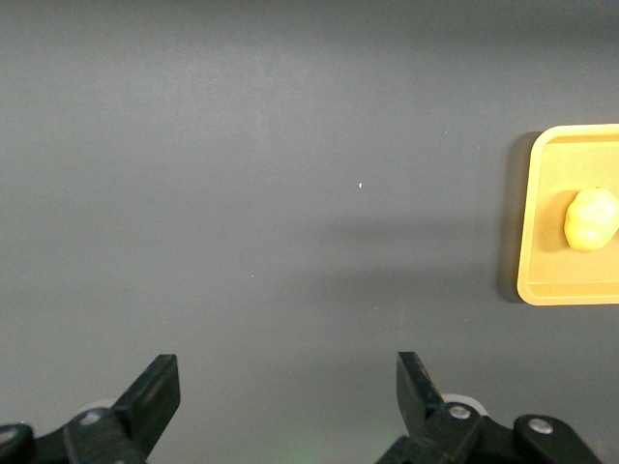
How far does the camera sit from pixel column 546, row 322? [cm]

60.7 cm.

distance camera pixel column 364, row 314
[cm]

61.1 cm.

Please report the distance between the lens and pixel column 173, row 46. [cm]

51.8 cm.

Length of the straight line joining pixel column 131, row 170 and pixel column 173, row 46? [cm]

18.8 cm.

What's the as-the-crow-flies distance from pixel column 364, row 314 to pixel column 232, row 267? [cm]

22.5 cm.

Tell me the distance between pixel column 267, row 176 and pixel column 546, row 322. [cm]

50.7 cm.

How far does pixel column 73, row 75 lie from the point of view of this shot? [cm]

53.0 cm.

